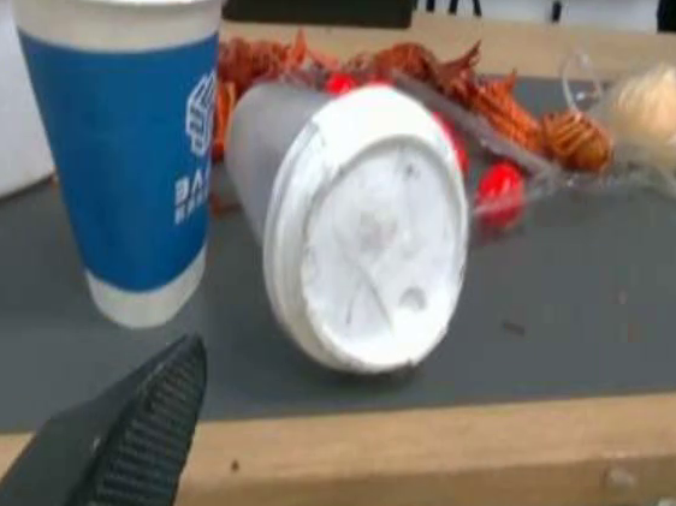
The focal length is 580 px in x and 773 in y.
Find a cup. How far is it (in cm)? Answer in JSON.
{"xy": [350, 189], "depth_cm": 20.2}
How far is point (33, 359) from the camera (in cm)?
23.6
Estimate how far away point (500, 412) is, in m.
0.234
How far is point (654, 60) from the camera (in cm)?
71.8
